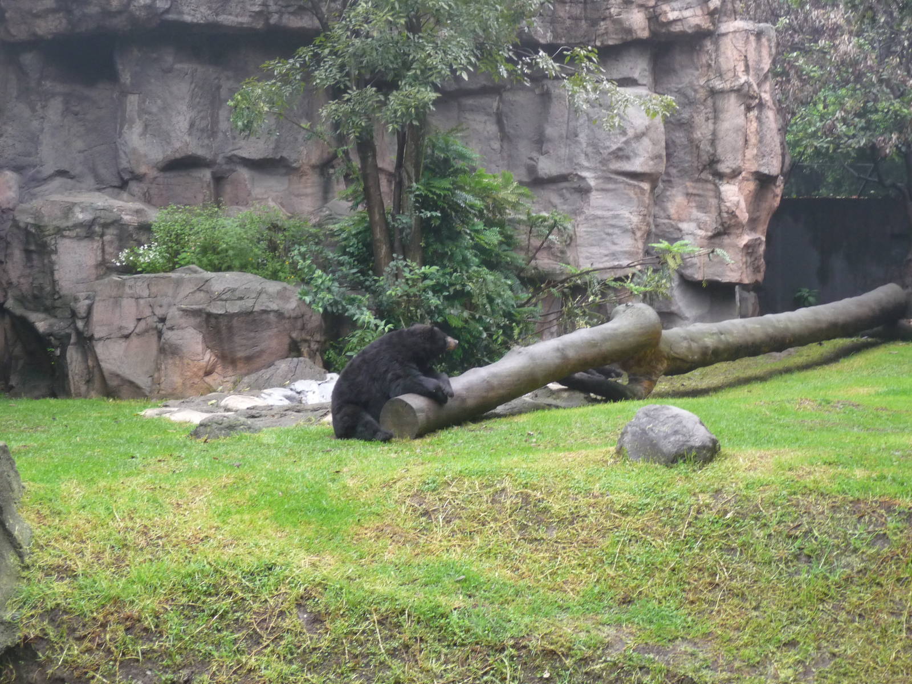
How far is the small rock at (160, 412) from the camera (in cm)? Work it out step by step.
Opposite edges: (140, 412), (176, 412)
Actual size ≈ 36.7 cm
Size in the image = 176 - 140 = 36 px
Focal length ≈ 1530 px
Depth = focal length · actual size / size in the image = 1530 · 36.7 / 36 = 1559.8 cm
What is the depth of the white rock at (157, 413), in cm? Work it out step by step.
Opposite edges: (139, 412), (177, 412)
Actual size ≈ 37.5 cm
Size in the image = 177 - 139 = 38 px
Depth = focal length · actual size / size in the image = 1530 · 37.5 / 38 = 1509.9 cm
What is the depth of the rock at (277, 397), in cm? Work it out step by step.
Opposite edges: (258, 396), (299, 396)
Actual size ≈ 41.3 cm
Size in the image = 299 - 258 = 41 px
Depth = focal length · actual size / size in the image = 1530 · 41.3 / 41 = 1541.2 cm
